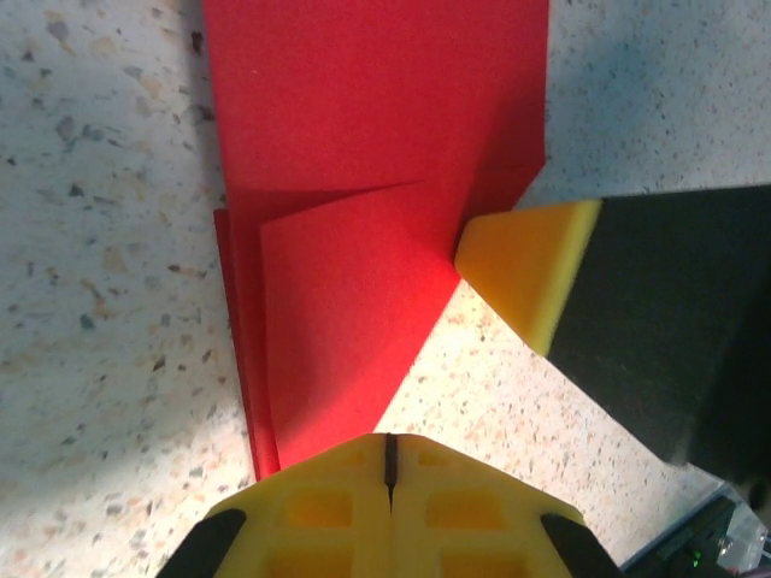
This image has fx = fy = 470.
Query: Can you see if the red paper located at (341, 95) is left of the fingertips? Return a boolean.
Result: true
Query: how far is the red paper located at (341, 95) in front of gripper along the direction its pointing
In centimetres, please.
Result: 3.9 cm along the approach axis.
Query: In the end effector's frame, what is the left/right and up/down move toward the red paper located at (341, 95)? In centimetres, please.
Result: It's 1.1 cm left and 6.4 cm up.
